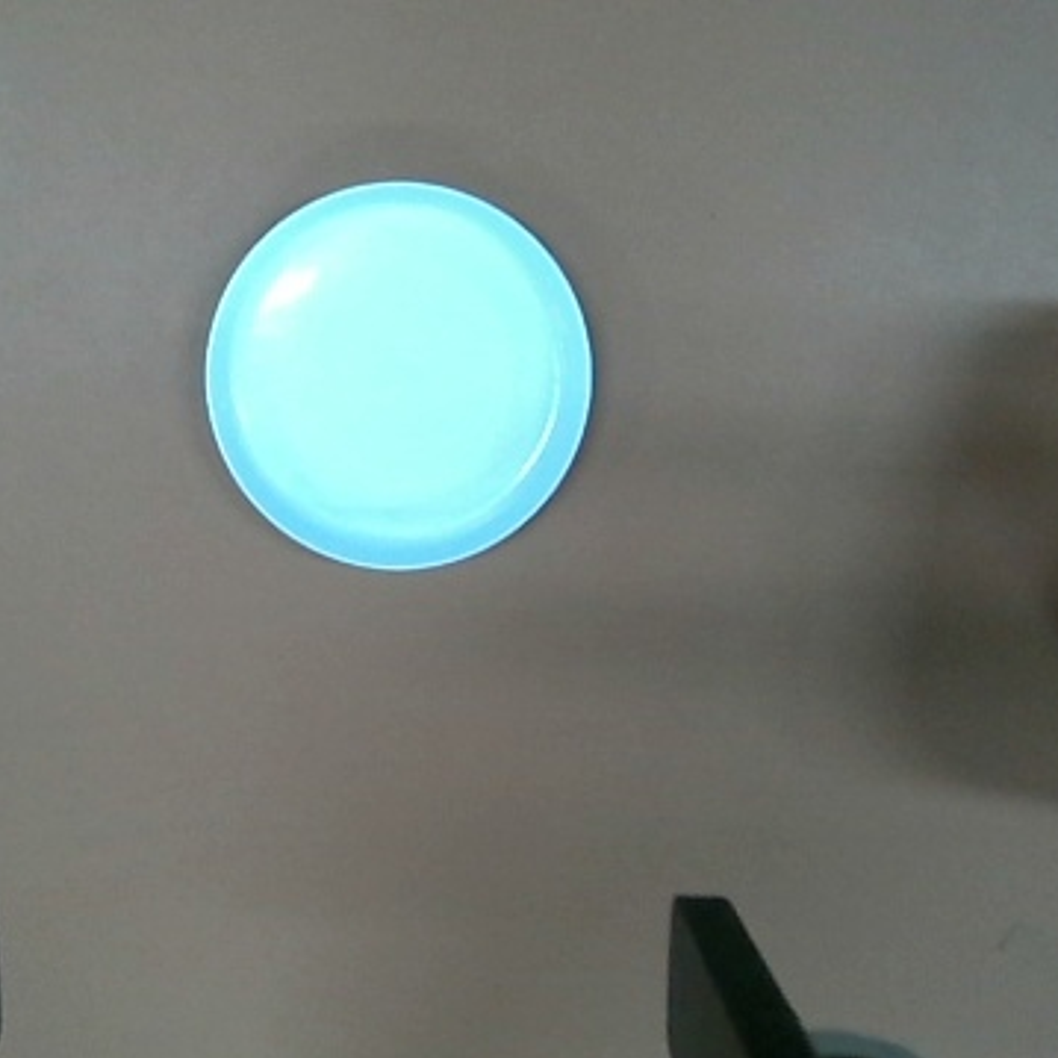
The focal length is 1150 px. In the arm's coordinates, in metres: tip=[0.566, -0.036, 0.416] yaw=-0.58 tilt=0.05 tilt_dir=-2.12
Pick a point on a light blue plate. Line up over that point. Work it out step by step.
Light blue plate: at (399, 361)
Where the gripper would land: (383, 539)
Offset right in the picture ~ 0.009 m
Offset up in the picture ~ 0.088 m
Picture right, in the arm's axes = (cos(yaw), sin(yaw)) = (cos(-0.58), sin(-0.58)) = (0.836, -0.548)
Picture up, in the arm's axes = (-sin(yaw), cos(yaw)) = (0.548, 0.836)
Move = offset right * picture right + offset up * picture up = 0.009 * (0.836, -0.548) + 0.088 * (0.548, 0.836) = (0.056, 0.069) m
Goal = tip + move = (0.566, -0.036) + (0.056, 0.069) = (0.622, 0.033) m
Length of the move = sqrt(0.056**2 + 0.069**2) = 0.089 m
Already lined up (within 0.02 m)? 0.089 >= 0.02, so no
